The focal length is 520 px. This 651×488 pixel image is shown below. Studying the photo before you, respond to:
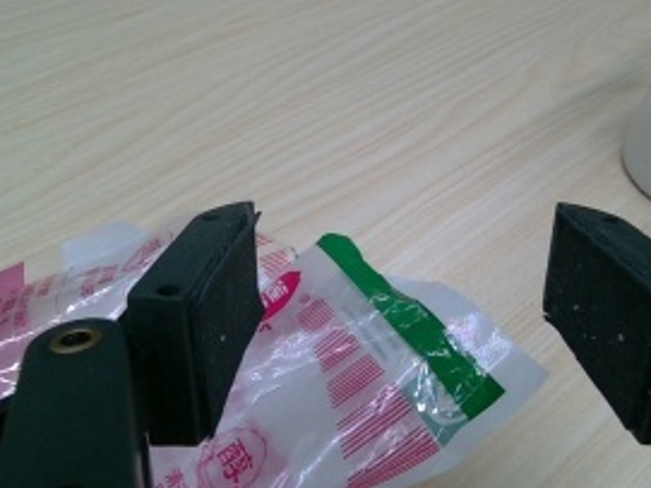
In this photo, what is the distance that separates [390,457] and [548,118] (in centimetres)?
21.8

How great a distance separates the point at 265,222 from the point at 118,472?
19.2 centimetres

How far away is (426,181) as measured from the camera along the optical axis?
25.2 centimetres

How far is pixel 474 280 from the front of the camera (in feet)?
0.700

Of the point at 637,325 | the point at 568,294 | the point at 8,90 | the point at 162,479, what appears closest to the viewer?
the point at 637,325

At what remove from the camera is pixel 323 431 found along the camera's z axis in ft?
0.444

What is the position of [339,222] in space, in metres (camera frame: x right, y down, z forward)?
(0.007, -0.010, 0.239)

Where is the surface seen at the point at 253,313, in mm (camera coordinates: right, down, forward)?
(-14, 14, 107)

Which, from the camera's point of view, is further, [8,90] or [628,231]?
[8,90]

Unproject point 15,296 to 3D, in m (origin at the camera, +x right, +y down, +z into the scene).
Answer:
(-0.103, 0.018, 0.183)

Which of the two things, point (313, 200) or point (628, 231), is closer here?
point (628, 231)

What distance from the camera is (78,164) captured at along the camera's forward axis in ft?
0.901

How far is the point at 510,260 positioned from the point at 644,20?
0.243 m

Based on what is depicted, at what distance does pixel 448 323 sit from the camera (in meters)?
0.150

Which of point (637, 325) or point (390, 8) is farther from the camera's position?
point (390, 8)

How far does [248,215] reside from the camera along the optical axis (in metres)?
0.103

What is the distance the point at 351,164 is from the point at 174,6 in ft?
0.695

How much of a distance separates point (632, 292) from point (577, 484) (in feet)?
0.379

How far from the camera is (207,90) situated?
1.018 feet

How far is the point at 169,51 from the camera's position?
0.339 metres

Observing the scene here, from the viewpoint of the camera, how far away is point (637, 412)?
0.249 feet

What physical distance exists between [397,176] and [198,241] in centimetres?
17.7

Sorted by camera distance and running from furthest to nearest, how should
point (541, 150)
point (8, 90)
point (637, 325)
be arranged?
point (8, 90) > point (541, 150) > point (637, 325)
